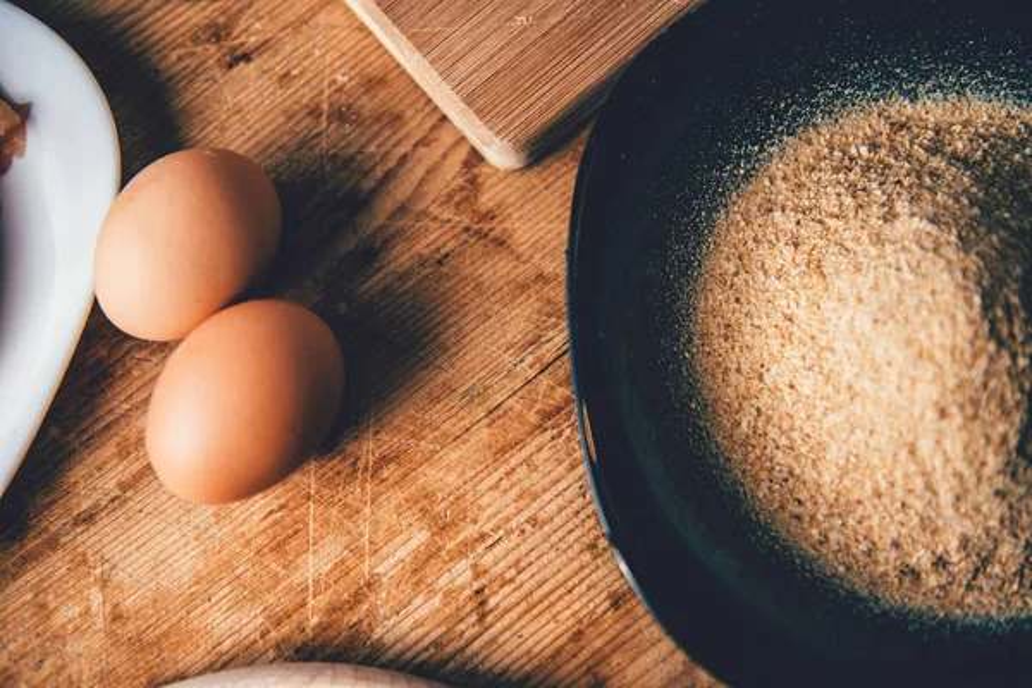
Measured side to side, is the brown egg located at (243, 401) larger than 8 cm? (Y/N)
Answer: N
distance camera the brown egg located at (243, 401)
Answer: 25.9 cm
